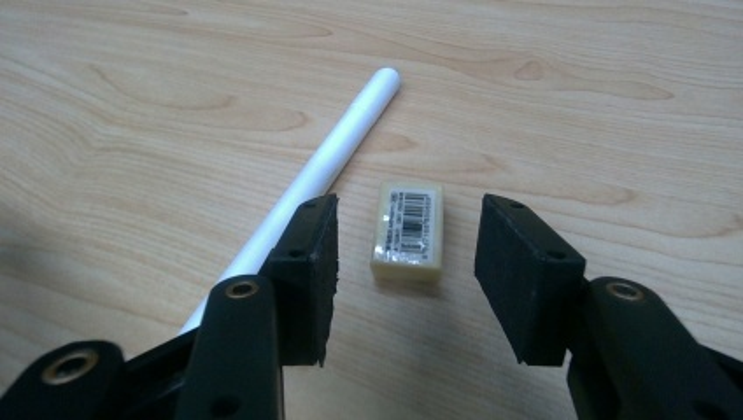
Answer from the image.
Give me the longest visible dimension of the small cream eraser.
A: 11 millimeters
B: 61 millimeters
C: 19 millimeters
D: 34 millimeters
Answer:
D
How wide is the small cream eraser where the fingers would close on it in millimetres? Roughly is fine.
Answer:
22 millimeters
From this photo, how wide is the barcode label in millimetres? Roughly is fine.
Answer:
14 millimeters
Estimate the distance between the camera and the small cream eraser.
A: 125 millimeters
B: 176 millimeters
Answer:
A
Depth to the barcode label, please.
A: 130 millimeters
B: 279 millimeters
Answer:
A
